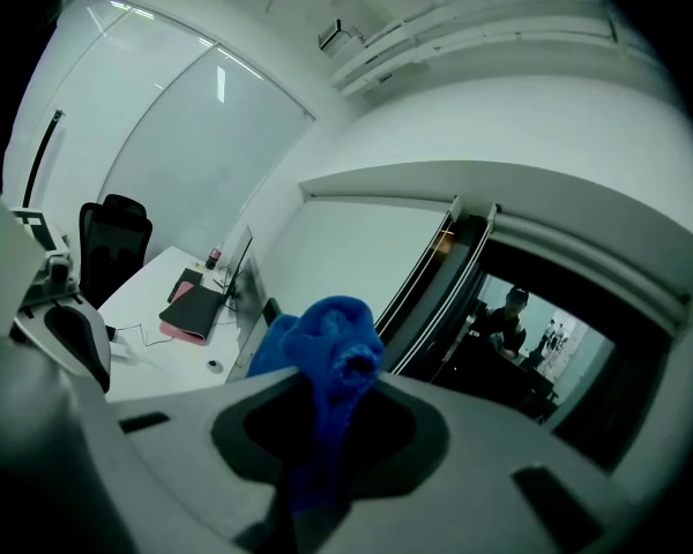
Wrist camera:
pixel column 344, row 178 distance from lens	92.3 centimeters.
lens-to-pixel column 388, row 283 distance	59.1 centimeters.
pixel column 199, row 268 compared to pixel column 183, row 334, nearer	Pixel column 183, row 334.
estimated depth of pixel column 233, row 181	114.0 centimeters.
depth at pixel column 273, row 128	112.9 centimeters.
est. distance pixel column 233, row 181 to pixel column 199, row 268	73.0 centimeters.
